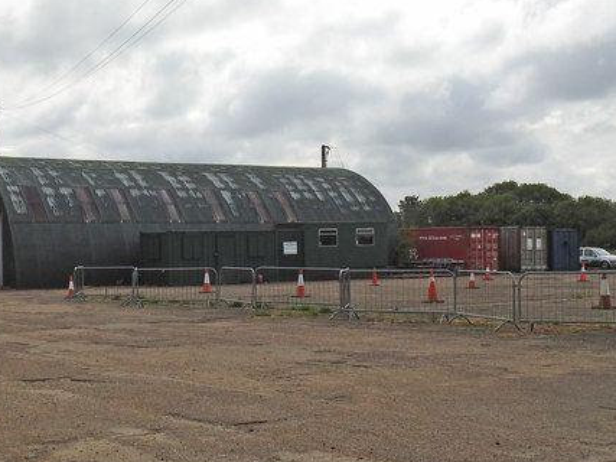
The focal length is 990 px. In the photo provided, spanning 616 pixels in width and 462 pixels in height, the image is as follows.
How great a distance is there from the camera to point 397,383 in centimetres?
1279

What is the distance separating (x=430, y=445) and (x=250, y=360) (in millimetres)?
6610

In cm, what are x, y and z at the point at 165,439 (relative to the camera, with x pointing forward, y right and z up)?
(903, -131, -191)

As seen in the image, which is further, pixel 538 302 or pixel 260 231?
pixel 260 231

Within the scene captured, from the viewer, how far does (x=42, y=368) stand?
14.0m

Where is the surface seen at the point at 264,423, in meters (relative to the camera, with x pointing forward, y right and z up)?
(9.90, -0.44, -1.91)

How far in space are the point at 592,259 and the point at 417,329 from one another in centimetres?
4488

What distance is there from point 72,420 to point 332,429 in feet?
8.57

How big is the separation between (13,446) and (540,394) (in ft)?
20.3

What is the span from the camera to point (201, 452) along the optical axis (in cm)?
851

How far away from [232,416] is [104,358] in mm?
5678

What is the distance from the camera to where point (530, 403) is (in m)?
11.2

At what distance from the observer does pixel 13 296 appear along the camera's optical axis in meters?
34.7

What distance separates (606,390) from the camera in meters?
12.2

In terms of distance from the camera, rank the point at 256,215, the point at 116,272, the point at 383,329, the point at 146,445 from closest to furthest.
the point at 146,445, the point at 383,329, the point at 116,272, the point at 256,215

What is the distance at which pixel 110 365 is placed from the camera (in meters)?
14.4

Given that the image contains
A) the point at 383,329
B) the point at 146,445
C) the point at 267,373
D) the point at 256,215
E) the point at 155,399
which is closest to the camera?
the point at 146,445

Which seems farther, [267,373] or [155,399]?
[267,373]

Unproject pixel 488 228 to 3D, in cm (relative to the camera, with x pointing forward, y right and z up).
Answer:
(5233, 903, 13)

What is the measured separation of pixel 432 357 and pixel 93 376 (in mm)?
5333

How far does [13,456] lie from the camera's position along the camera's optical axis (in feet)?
26.7

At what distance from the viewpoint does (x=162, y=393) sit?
38.8 feet

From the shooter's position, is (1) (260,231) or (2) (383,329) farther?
(1) (260,231)
